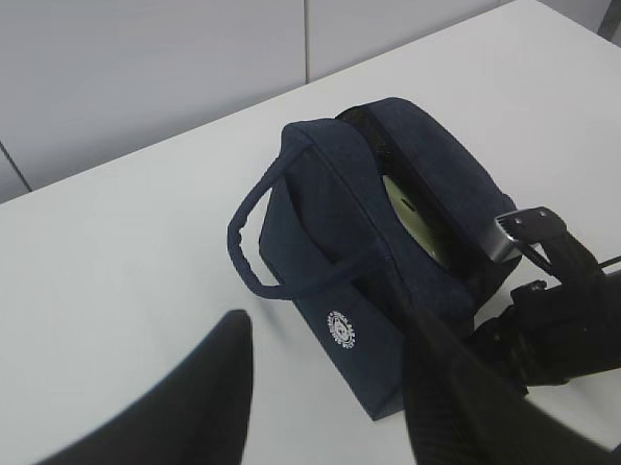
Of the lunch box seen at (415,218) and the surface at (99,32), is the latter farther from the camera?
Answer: Yep.
